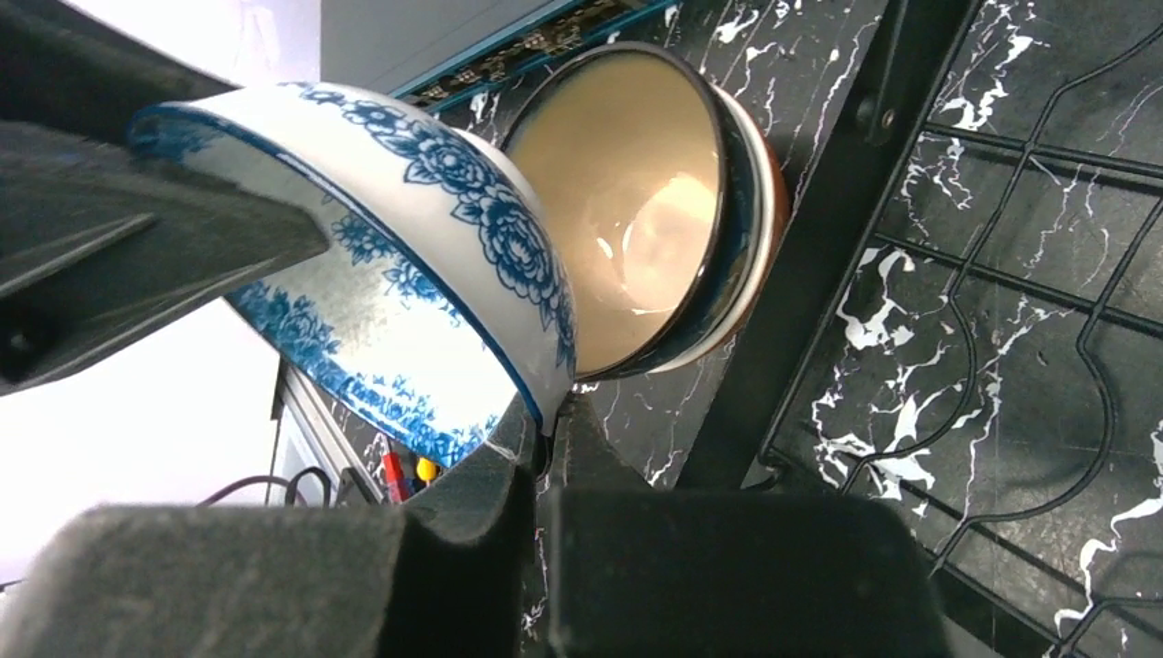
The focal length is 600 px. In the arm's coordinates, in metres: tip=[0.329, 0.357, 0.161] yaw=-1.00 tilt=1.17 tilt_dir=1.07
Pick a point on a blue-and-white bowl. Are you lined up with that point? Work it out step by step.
Blue-and-white bowl: at (417, 318)
Where the gripper would land if it went straight down: (734, 395)
Gap right in the image ≈ -0.054 m
Gap up in the image ≈ 0.025 m
Image right, in the arm's axes = (cos(yaw), sin(yaw)) = (cos(-1.00), sin(-1.00)) = (0.540, -0.841)
Image up, in the arm's axes = (-sin(yaw), cos(yaw)) = (0.841, 0.540)
Move = gap right × image right + gap up × image up = -0.054 × (0.540, -0.841) + 0.025 × (0.841, 0.540) = (-0.008, 0.059) m
New position = tip + move = (0.329, 0.357) + (-0.008, 0.059) = (0.321, 0.416) m
Distance to move = √((-0.008)² + 0.059²) = 0.060 m
Lined up (within 0.02 m)? 0.060 ≥ 0.02, so no
